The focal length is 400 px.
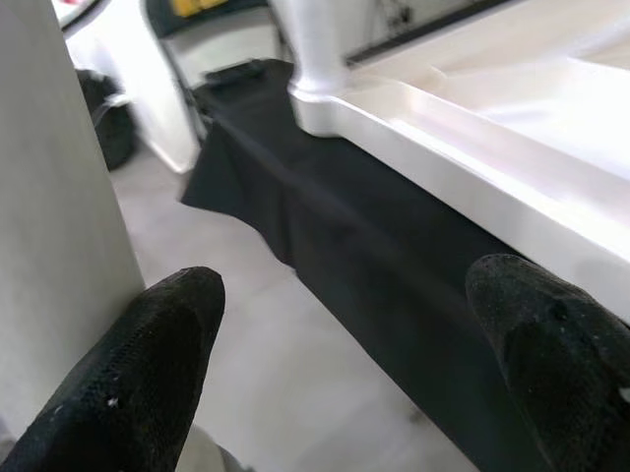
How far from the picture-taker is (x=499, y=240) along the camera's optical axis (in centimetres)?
20.3

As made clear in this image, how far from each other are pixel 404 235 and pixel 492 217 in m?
0.045

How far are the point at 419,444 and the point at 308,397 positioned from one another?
24.2 cm

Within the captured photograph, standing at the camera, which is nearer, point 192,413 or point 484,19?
point 192,413

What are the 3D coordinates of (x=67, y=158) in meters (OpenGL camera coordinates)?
(-0.043, 0.013, -0.069)

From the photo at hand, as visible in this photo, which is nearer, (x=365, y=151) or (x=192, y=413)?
(x=192, y=413)

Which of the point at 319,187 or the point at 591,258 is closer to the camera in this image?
the point at 591,258

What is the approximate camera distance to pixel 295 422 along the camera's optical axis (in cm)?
81.5

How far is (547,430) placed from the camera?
68 mm

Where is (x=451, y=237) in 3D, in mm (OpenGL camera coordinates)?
(72, -3, -210)

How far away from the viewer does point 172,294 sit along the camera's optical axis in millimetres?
78

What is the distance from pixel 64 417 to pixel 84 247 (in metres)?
0.030

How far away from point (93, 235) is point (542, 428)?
0.088 m

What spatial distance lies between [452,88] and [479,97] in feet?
0.071

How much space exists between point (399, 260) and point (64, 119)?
169mm

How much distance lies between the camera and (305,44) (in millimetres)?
270

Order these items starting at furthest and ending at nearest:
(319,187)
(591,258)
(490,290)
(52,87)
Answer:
(319,187), (591,258), (490,290), (52,87)

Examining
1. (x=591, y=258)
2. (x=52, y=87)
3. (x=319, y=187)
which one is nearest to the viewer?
(x=52, y=87)

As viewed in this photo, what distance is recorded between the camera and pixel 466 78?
0.289 meters

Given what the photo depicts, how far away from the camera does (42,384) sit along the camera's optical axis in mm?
74

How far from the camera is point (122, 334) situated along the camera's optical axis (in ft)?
0.219

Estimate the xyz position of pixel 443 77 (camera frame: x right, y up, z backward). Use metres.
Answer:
(0.094, 0.112, -0.288)

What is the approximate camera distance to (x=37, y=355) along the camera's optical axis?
0.073 metres
